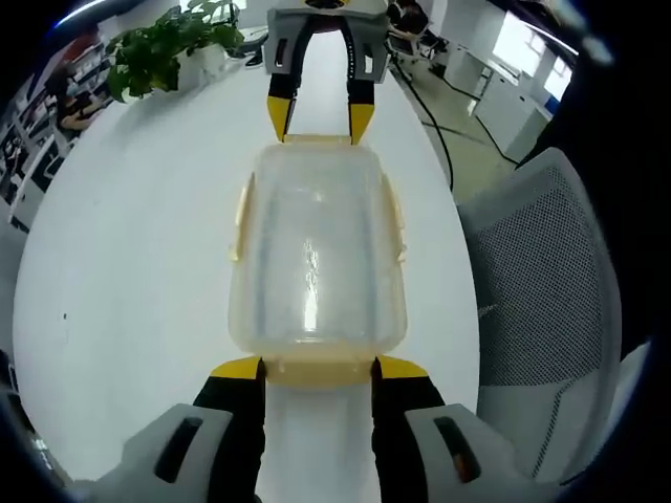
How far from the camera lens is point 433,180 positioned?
272mm

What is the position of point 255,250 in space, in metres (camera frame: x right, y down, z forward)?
(-0.062, -0.002, 0.182)

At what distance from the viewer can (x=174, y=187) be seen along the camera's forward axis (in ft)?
0.791

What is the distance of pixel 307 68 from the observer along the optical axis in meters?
0.410

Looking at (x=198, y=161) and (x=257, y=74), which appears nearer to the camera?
(x=198, y=161)

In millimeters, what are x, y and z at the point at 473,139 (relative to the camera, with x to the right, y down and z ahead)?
(1460, -1140, 1663)

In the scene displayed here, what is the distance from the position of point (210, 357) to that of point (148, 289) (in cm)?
10.9

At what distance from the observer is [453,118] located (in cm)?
177.5

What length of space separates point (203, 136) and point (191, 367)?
0.330 m

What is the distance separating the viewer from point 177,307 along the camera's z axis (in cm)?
18.3

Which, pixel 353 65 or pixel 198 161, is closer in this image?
pixel 353 65

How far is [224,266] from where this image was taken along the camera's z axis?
0.204 m

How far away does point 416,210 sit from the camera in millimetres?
247

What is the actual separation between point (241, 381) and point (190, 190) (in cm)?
25.5

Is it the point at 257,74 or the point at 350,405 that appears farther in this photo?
the point at 257,74

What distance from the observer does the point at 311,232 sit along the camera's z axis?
0.193 metres

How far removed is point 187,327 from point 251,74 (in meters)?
0.559
